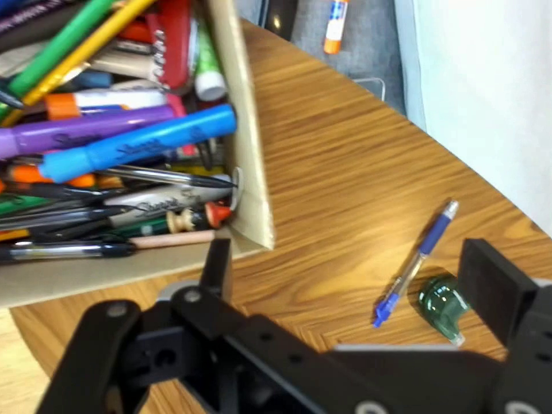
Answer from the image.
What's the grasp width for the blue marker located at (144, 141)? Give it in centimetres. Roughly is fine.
2 centimetres.
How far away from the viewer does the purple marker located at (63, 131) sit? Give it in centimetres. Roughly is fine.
25 centimetres.
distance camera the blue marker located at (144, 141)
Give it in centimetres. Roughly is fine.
26 centimetres.
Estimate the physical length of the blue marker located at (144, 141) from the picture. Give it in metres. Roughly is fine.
0.12 metres.
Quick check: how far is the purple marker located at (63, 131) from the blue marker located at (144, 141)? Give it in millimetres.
46 millimetres.
